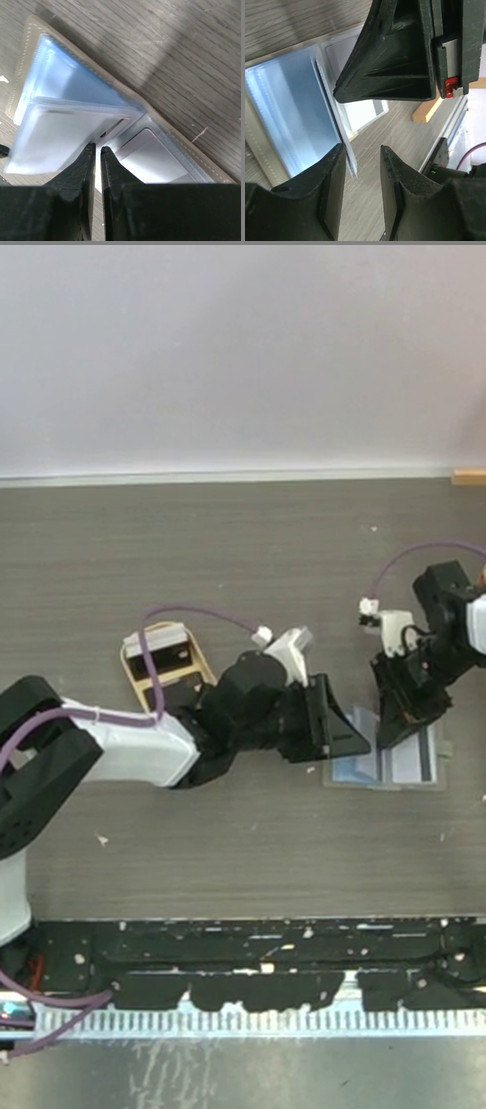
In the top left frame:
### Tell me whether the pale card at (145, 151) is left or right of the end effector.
right

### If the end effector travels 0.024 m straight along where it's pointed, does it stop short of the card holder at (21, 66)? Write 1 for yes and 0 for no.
1

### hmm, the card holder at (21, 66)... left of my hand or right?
left

